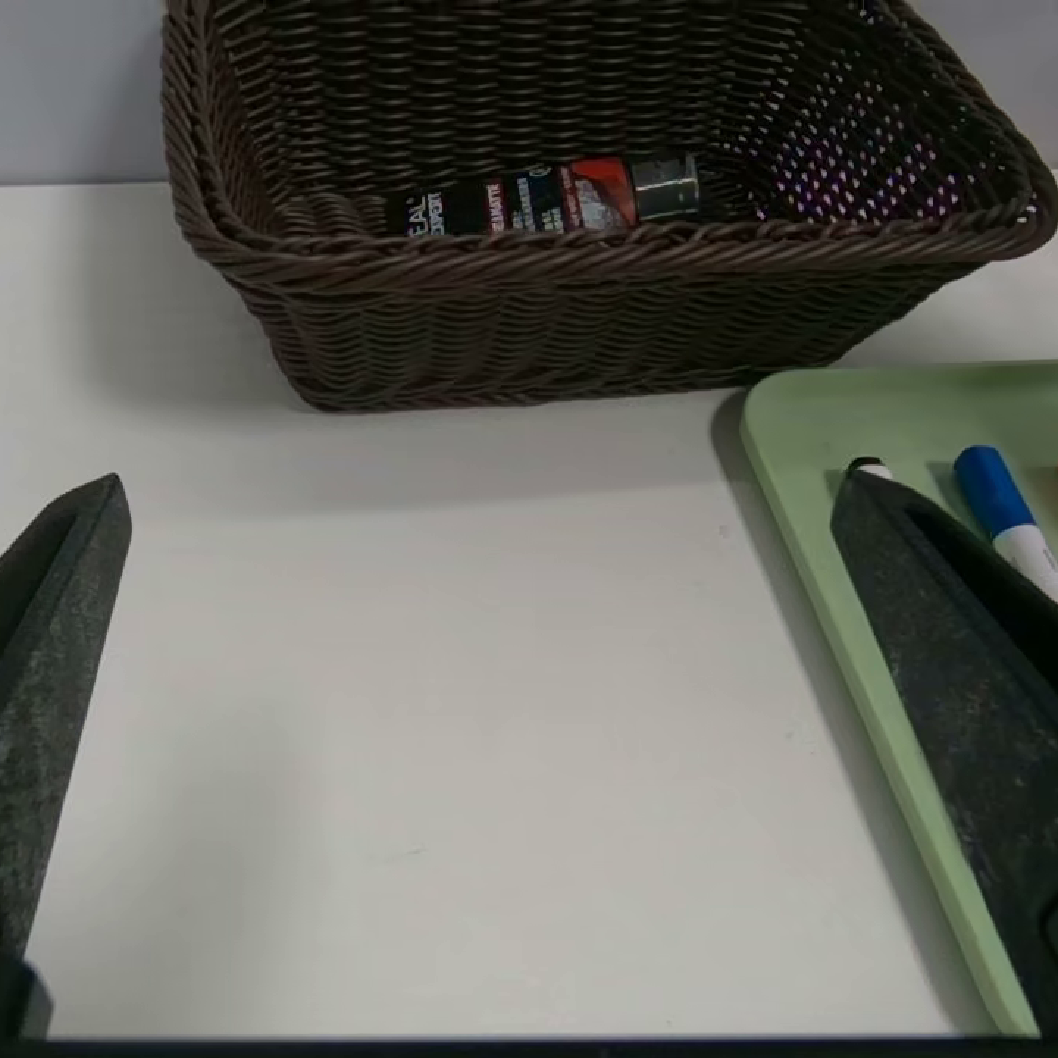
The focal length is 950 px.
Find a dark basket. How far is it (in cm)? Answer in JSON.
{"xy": [341, 105], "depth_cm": 41.8}
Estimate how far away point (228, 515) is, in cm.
34.0
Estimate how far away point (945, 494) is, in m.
0.359
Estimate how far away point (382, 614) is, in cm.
31.8
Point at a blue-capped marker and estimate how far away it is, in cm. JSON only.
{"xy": [988, 487], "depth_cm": 34.4}
